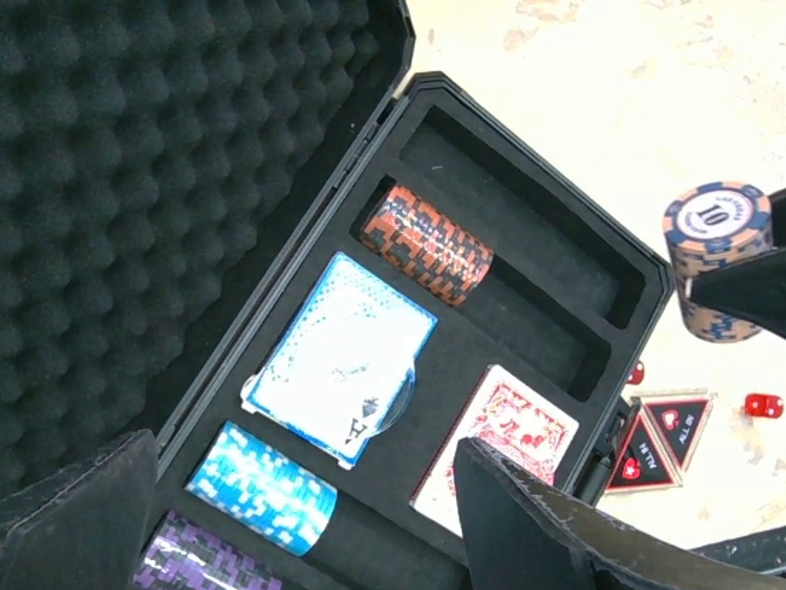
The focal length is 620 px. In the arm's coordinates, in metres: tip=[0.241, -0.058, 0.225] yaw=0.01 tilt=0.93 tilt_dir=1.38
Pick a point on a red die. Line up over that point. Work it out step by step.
Red die: pixel (763, 405)
Spot straight below the gripper: (232, 412)
Offset right in the image ≈ 0.394 m
Offset up in the image ≈ 0.000 m
Image right, in the arm's axes = (cos(yaw), sin(yaw)) = (cos(0.01), sin(0.01)) = (1.000, 0.010)
Image up, in the arm's axes = (-sin(yaw), cos(yaw)) = (-0.010, 1.000)
Move = offset right × image right + offset up × image up = 0.394 × (1.000, 0.010) + 0.000 × (-0.010, 1.000) = (0.394, 0.004) m
Target = tip + move = (0.241, -0.058) + (0.394, 0.004) = (0.635, -0.054) m
Length of the move = √(0.394² + 0.004²) = 0.394 m
Lined up before the move (within 0.02 m)? 0.394 ≥ 0.02, so no
